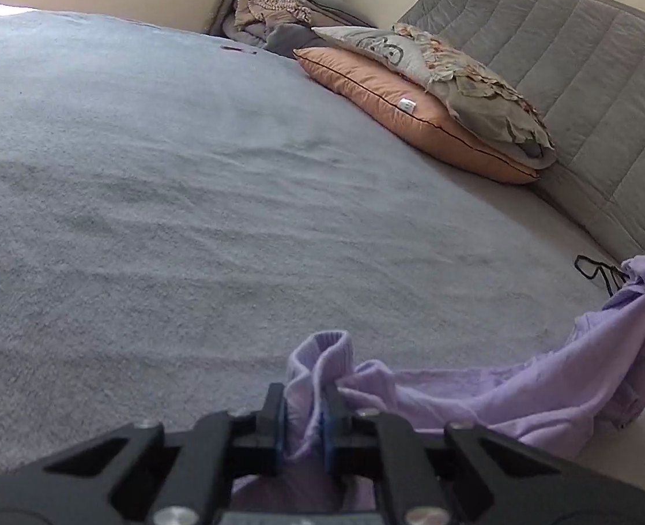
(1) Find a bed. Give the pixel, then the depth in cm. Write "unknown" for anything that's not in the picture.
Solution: x=132, y=207, 29 centimeters
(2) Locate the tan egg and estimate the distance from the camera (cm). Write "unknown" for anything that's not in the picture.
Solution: unknown
